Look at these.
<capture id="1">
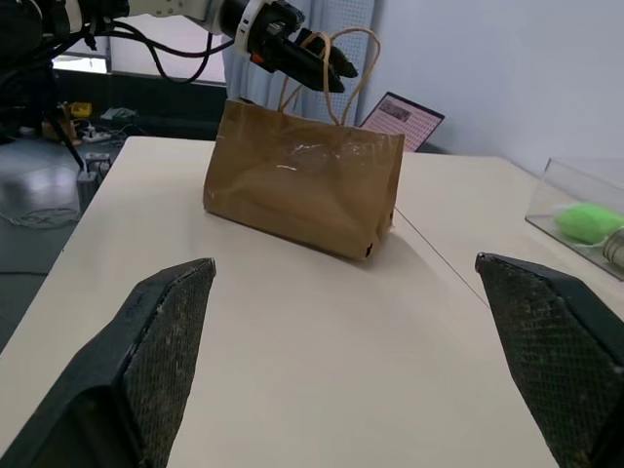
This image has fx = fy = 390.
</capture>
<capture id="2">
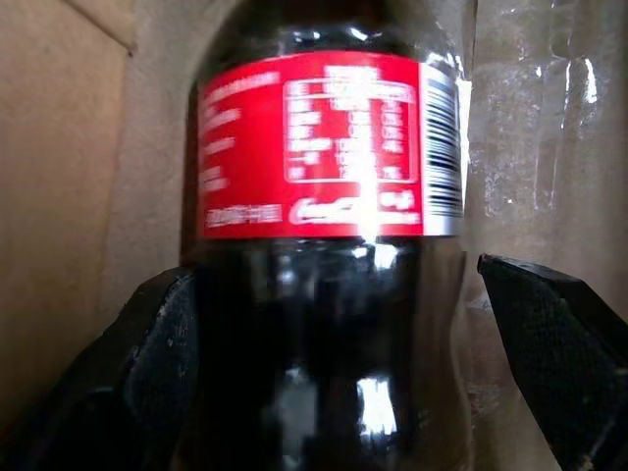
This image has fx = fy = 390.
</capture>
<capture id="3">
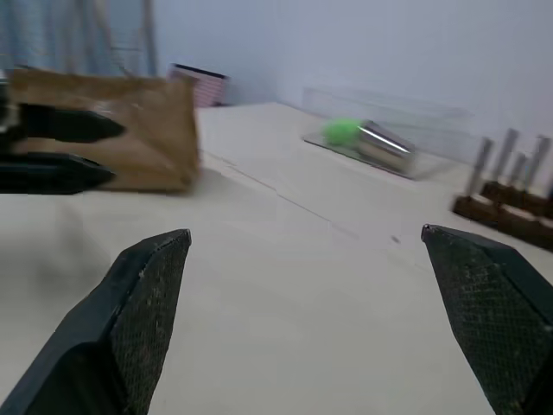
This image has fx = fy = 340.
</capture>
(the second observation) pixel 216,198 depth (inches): 3.2
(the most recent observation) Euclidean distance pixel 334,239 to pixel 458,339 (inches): 9.7
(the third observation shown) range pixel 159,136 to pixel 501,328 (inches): 14.9
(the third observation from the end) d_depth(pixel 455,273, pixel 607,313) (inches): 13.3
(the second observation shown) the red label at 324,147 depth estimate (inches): 2.8
